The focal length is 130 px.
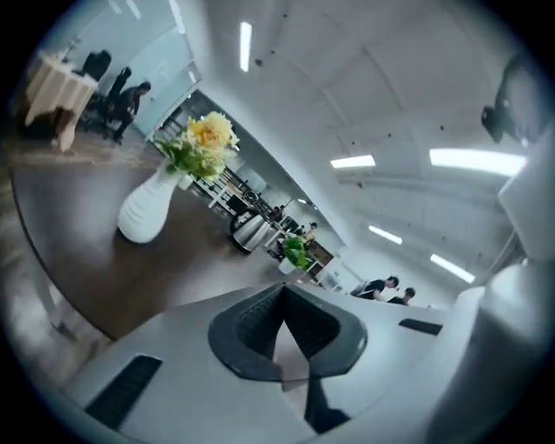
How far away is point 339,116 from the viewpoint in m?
2.44

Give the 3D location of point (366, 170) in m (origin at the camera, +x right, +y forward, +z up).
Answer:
(2.239, 3.044, 1.371)

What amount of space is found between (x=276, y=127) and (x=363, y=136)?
2.31 metres

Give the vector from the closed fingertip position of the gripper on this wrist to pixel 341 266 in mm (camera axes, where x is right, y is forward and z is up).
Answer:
(2458, 5002, -1851)

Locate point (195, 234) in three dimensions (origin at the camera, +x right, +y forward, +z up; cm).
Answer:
(-31.1, 41.9, -4.7)

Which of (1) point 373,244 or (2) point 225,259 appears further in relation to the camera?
(1) point 373,244

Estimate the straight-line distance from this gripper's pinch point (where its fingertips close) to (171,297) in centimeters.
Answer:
25.6

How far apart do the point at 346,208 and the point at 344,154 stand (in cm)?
215.9

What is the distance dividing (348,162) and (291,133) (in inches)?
78.91

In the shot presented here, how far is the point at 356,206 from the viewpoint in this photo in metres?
4.65

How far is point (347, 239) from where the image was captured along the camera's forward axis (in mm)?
5259

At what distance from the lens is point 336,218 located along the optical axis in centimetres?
477.1

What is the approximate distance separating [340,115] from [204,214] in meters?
3.47

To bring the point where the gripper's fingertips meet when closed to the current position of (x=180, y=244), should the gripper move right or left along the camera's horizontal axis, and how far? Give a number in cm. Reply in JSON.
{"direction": "left", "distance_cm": 30.2}

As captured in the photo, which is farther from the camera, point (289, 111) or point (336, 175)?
point (336, 175)

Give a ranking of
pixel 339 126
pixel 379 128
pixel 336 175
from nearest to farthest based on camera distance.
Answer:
pixel 379 128 < pixel 339 126 < pixel 336 175

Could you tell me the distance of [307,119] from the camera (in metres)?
3.12

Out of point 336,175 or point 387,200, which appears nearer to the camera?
point 387,200

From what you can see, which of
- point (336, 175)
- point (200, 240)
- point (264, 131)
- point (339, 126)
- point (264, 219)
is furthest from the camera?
point (336, 175)

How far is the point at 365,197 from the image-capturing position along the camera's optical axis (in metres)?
3.85

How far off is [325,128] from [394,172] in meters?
2.06

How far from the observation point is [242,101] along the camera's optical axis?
278.5 cm

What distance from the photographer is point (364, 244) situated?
5041mm

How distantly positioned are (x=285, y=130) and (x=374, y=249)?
5313 millimetres

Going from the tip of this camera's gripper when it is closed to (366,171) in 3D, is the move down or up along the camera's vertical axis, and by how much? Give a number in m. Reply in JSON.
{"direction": "up", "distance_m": 1.408}

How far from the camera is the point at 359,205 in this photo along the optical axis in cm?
443.4

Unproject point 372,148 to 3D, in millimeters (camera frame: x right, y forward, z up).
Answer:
(2051, 2435, 1668)
